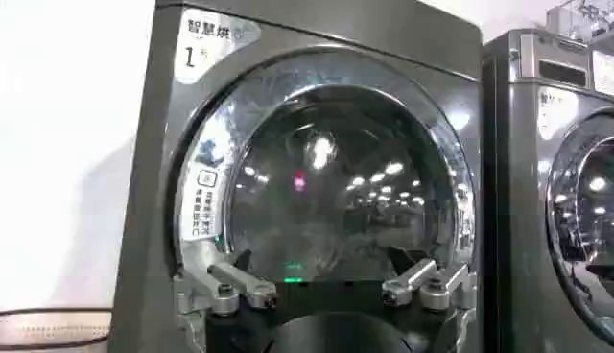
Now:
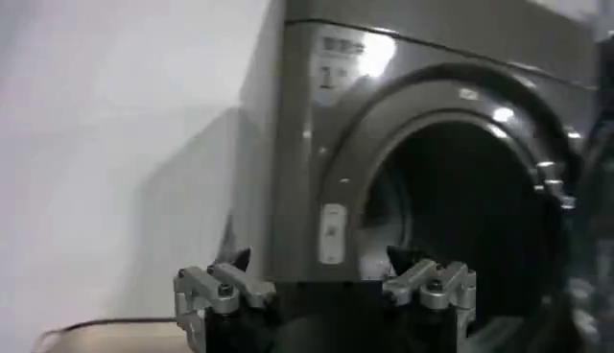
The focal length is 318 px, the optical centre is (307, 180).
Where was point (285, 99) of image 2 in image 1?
[150, 75]
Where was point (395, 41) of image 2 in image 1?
[260, 25]
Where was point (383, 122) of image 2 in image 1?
[245, 98]
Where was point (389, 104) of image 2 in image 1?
[252, 82]
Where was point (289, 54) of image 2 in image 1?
[156, 35]
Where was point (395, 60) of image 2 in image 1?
[260, 43]
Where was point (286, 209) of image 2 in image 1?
[144, 173]
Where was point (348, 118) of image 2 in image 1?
[209, 93]
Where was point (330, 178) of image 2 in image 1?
[188, 147]
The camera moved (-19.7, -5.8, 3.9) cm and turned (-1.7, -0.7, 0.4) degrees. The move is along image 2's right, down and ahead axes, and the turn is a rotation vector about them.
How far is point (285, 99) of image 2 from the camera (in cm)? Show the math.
Match in image 1: (150, 75)
Lens distortion: small
Corrected for the turn = (150, 75) rotated by (1.7, 0.7, -0.4) degrees = (152, 66)
Parallax in x = 152 - 285 = -133 px
Pixels from centre = 152 - 307 = -155 px
Depth = (focal length * move right - pixels from centre * move ahead) / parallax = (318 * (-19.7) - (-155) * 3.9) / (-133) = (-6264.6 - (-604.5)) / (-133) = -5660.1 / (-133) = 42.6 cm
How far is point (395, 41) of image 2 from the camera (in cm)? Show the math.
Match in image 1: (260, 25)
Lens distortion: small
Corrected for the turn = (260, 25) rotated by (1.7, 0.7, -0.4) degrees = (262, 14)
Parallax in x = 262 - 395 = -133 px
Pixels from centre = 262 - 307 = -45 px
Depth = (focal length * move right - pixels from centre * move ahead) / parallax = (318 * (-19.7) - (-45) * 3.9) / (-133) = (-6264.6 - (-175.5)) / (-133) = -6089.1 / (-133) = 45.8 cm
